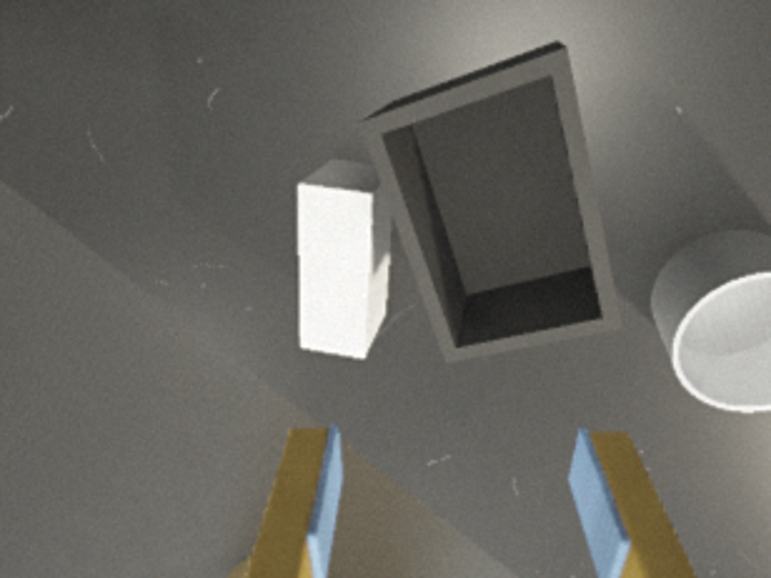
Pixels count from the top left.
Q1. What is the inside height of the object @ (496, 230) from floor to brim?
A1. Roughly 69 mm.

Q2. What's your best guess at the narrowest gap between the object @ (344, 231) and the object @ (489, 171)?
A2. Roughly 11 mm.

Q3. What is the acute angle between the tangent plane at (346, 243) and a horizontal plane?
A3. Roughly 0 deg.

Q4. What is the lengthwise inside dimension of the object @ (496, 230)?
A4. Roughly 119 mm.

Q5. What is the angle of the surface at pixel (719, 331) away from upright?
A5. Roughly 90 deg.

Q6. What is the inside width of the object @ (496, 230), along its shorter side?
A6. Roughly 78 mm.

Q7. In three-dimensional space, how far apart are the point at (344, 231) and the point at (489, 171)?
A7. Roughly 94 mm.

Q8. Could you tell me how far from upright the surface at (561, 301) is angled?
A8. Roughly 0 deg.

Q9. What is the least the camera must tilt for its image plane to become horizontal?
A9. Roughly 28 deg.

